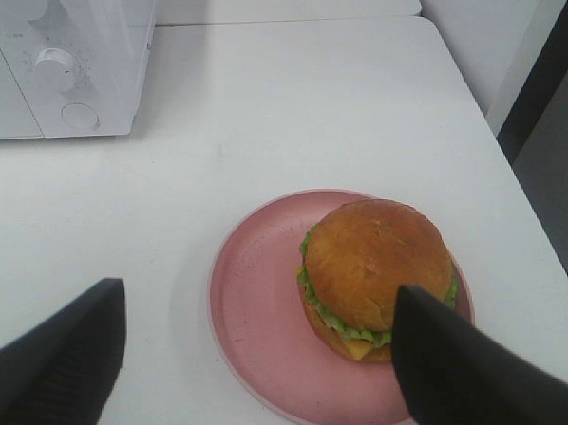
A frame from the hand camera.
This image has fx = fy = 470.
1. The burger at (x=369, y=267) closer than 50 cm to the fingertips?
yes
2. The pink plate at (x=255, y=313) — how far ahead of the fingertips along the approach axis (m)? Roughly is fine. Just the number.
0.23
